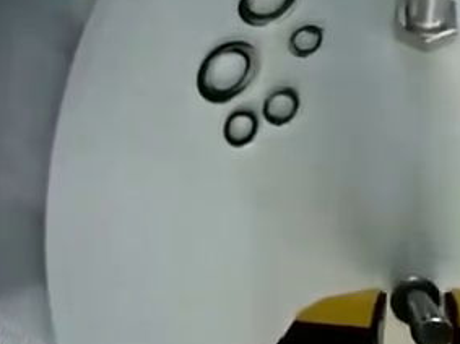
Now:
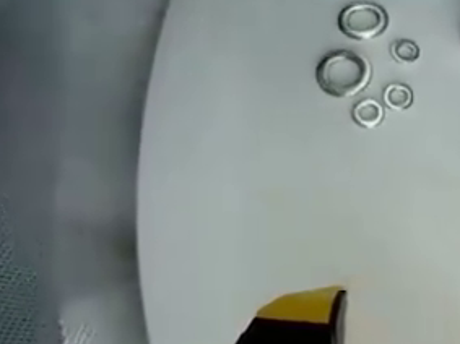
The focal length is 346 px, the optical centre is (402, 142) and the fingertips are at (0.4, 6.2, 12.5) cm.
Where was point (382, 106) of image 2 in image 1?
[260, 117]
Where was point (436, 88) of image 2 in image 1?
[338, 91]
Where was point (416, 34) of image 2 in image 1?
[328, 19]
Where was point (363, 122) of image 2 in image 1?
[233, 137]
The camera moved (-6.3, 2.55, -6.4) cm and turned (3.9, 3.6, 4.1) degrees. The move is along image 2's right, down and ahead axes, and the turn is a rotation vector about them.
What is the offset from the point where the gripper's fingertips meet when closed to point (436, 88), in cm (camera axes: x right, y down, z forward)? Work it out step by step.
In image 1: (338, 91)
Lens distortion: small
Without the rotation = (338, 91) rotated by (-3.9, -3.6, -4.1) degrees = (313, 120)
Parallax in x = 313 - 436 = -123 px
Pixels from centre = 313 - 402 = -89 px
Depth = (focal length · move right - pixels from centre · move ahead) / parallax = (346 · (-6.3) - (-89) · (-6.4)) / (-123) = (-2179.8 - 569.6) / (-123) = -2749.4 / (-123) = 22.4 cm
Right of the camera = (x - centre x) · depth / focal length = (436 - 402) · 22.4 / 346 = 2.2 cm
Down from the camera = (y - centre y) · depth / focal length = (88 - 142) · 22.4 / 346 = -3.5 cm
From the fingertips = (right, down, depth) - fingertips = (2.2, -3.5, 22.4) - (0.4, 6.2, 12.5) = (1.8, -9.7, 9.9) cm
Between the fingers? no
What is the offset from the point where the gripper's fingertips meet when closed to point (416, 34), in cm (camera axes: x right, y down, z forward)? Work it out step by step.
In image 1: (328, 19)
Lens distortion: small
Without the rotation = (328, 19) rotated by (-3.9, -3.6, -4.1) degrees = (299, 49)
Parallax in x = 299 - 416 = -117 px
Pixels from centre = 299 - 402 = -103 px
Depth = (focal length · move right - pixels from centre · move ahead) / parallax = (346 · (-6.3) - (-103) · (-6.4)) / (-117) = (-2179.8 - 659.2) / (-117) = -2839 / (-117) = 24.3 cm
Right of the camera ≈ 1.1 cm
Down from the camera ≈ -7.8 cm
From the fingertips = (right, down, depth) - fingertips = (1.1, -7.8, 24.3) - (0.4, 6.2, 12.5) = (0.7, -14.0, 11.8) cm
Between the fingers? no
